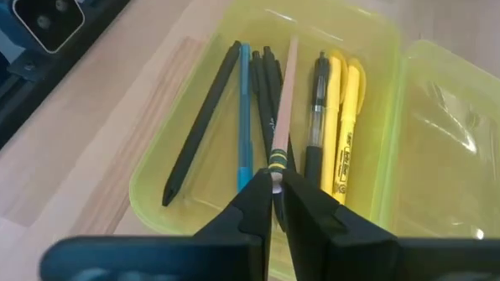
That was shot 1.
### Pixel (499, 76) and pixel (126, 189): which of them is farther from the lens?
Pixel (499, 76)

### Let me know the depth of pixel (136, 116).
About 200 mm

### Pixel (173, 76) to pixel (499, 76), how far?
About 322 mm

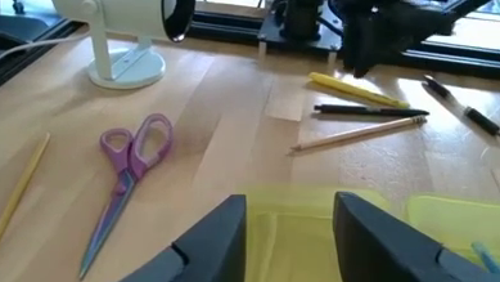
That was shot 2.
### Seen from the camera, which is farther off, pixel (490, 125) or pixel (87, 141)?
Pixel (490, 125)

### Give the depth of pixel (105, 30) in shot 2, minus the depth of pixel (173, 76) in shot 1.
278 mm

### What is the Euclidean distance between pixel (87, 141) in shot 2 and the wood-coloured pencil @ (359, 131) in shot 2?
About 310 mm

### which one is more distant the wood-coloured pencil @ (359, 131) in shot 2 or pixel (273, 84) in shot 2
Pixel (273, 84) in shot 2

